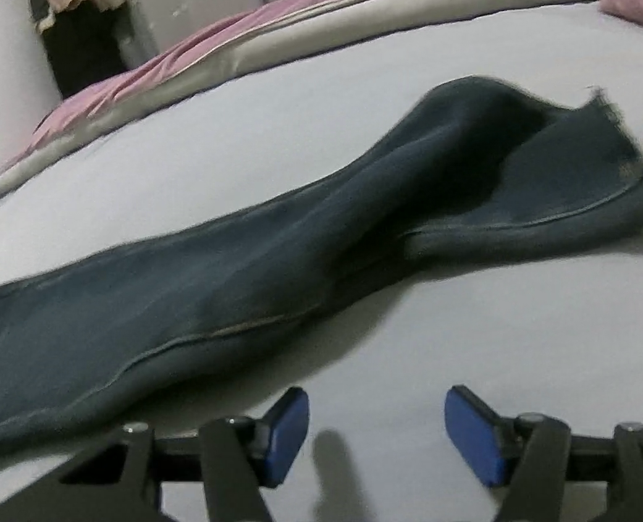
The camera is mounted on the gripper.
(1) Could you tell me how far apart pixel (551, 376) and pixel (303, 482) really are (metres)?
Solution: 0.098 metres.
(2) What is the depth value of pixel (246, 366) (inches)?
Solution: 8.2 inches.
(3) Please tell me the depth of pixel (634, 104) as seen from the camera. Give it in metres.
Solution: 0.277 metres.
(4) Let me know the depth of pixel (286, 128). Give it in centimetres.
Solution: 47.2 centimetres.
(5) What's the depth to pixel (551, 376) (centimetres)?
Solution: 14.5 centimetres.
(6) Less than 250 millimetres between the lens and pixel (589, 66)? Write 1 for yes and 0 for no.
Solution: 0
